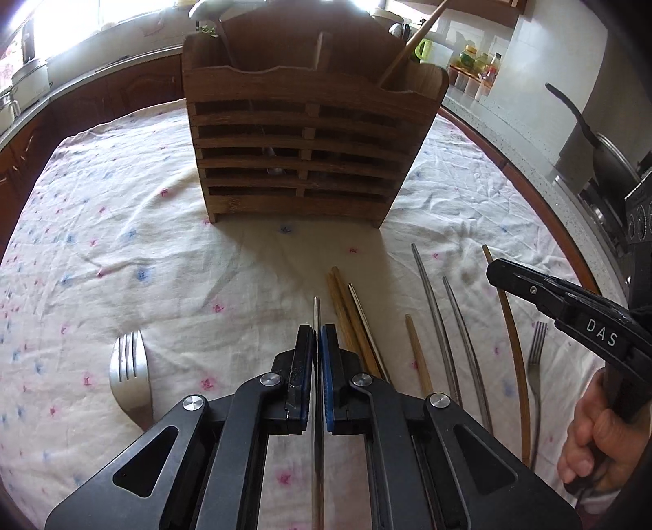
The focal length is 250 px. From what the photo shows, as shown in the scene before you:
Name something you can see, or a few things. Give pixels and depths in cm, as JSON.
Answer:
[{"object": "metal chopstick", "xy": [317, 314], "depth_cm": 15.2}, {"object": "fork", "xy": [129, 367], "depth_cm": 10.5}, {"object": "slatted wooden utensil holder", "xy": [302, 143], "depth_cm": 13.7}, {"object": "short wooden stick", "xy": [416, 351], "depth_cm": 14.8}, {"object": "table", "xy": [102, 228], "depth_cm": 16.0}]

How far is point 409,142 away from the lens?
0.460ft

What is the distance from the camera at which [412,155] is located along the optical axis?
0.15 m

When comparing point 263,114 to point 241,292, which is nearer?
point 263,114

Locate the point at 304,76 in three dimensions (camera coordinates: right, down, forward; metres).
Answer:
(-0.005, -0.098, 0.101)

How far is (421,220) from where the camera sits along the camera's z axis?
22.3 centimetres

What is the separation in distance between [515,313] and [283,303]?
8.42 inches

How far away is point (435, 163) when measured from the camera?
0.30 metres

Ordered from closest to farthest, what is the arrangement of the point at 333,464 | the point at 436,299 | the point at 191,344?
the point at 333,464 < the point at 191,344 < the point at 436,299

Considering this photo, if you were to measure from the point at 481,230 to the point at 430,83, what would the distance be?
186 mm

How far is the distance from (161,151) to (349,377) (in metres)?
0.29

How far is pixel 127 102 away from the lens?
27.56 inches

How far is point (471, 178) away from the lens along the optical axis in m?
0.30

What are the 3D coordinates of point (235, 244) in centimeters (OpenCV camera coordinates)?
(-5.6, -1.6, 17.4)

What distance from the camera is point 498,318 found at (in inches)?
6.88

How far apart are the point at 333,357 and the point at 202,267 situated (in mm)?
114

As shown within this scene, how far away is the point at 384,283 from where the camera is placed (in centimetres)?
17.6

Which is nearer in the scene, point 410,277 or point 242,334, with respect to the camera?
point 242,334
